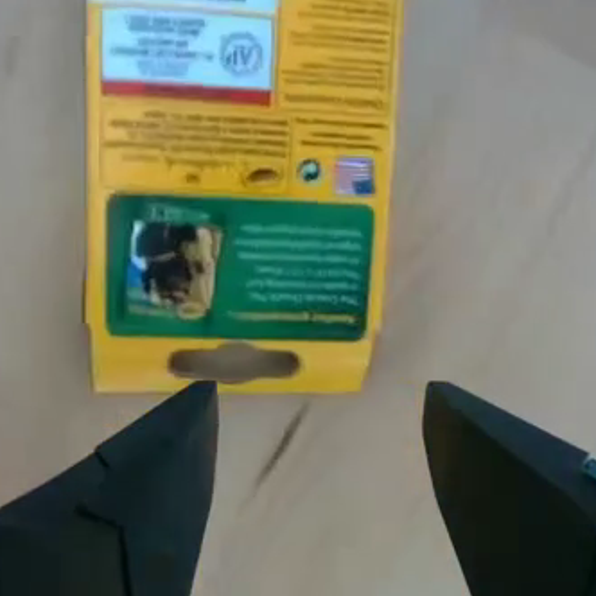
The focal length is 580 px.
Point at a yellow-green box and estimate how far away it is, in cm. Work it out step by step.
Position in the image: (236, 176)
Edge pixels: (87, 185), (391, 187)
Size in the image = √((391 - 87)² + (187 - 185)²) = 304 px
Real size ≈ 6.7 cm
Depth = focal length × real size / size in the image = 580 × 6.7 / 304 = 12.8 cm
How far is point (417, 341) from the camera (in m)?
0.157
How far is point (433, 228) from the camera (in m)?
0.153
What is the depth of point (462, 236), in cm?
15.4
